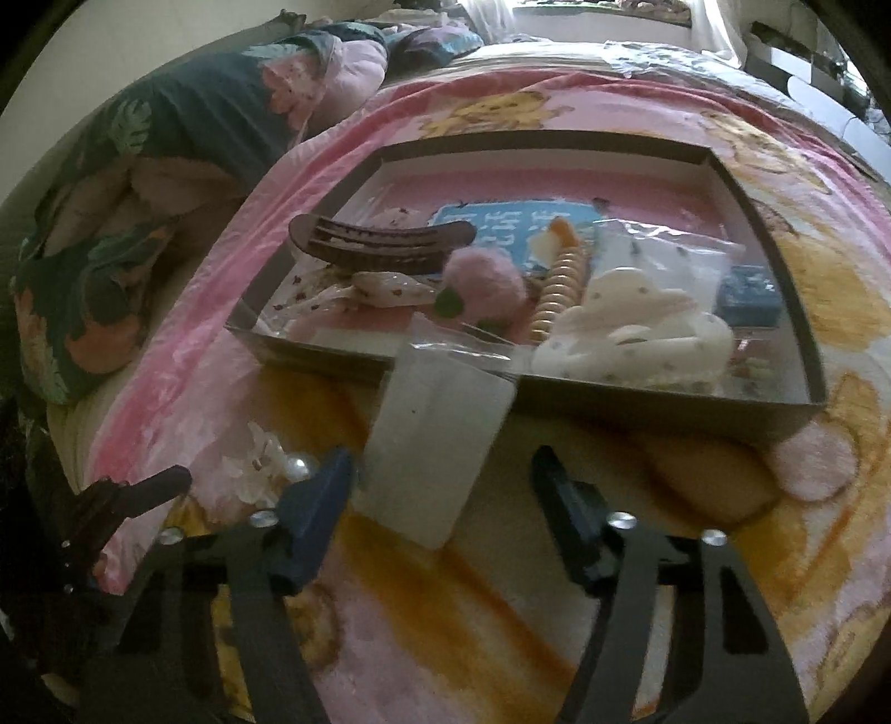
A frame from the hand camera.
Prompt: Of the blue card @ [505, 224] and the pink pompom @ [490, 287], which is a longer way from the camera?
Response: the blue card

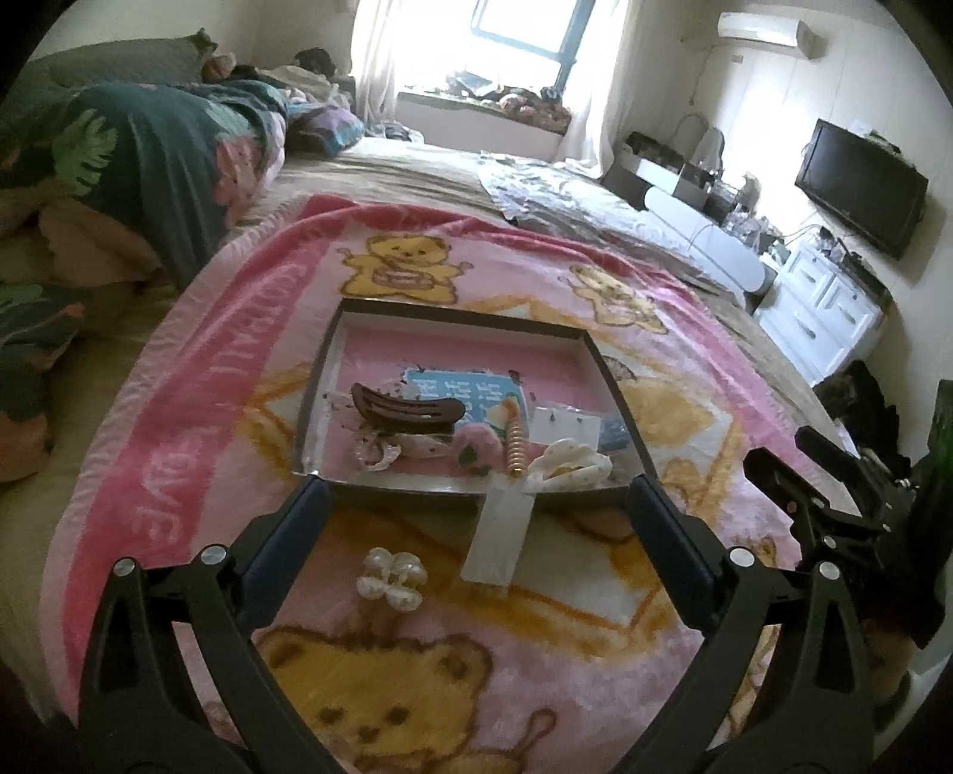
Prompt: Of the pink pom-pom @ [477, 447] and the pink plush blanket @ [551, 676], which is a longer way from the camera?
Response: the pink pom-pom

